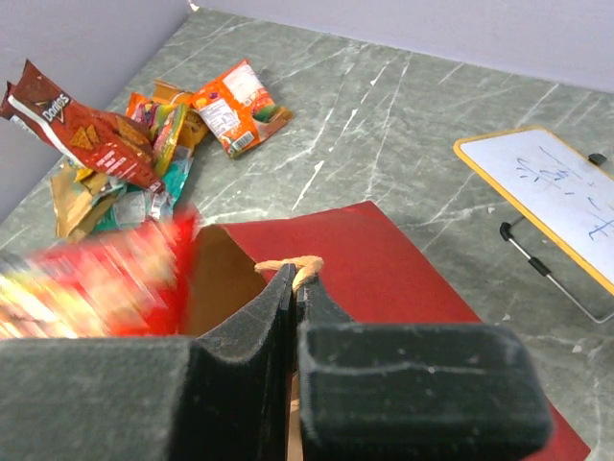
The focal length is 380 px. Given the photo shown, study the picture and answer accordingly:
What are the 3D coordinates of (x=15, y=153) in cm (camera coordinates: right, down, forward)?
(-56.0, -14.0, 69.9)

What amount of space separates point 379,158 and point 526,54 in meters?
0.281

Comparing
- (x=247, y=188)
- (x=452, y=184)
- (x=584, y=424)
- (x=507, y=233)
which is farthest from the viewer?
(x=247, y=188)

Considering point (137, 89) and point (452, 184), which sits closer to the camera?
point (452, 184)

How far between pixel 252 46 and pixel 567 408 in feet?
2.580

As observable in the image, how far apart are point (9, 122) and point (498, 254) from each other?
33.20 inches

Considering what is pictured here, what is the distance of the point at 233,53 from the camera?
77.6cm

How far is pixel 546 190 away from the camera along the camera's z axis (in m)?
0.401

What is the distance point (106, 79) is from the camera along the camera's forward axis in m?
0.793

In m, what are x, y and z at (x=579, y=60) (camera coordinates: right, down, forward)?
(0.389, -0.246, 0.546)

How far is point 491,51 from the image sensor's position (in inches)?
23.83

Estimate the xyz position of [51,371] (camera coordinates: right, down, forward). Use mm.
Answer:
(-23, 12, 32)

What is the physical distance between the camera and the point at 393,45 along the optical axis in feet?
2.266

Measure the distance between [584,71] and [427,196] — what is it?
1.002ft

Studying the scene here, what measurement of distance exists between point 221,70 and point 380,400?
2.701 ft

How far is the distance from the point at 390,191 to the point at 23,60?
2.227ft

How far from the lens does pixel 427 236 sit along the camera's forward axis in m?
0.517

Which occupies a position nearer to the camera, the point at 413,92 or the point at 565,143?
the point at 565,143

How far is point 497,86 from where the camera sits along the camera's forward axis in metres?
0.603

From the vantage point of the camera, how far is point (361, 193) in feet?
1.862

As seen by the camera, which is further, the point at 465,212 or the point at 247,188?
the point at 247,188

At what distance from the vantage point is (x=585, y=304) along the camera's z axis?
1.438 feet

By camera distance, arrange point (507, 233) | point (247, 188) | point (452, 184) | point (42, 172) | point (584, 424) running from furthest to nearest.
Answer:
point (42, 172) > point (247, 188) > point (452, 184) > point (507, 233) > point (584, 424)
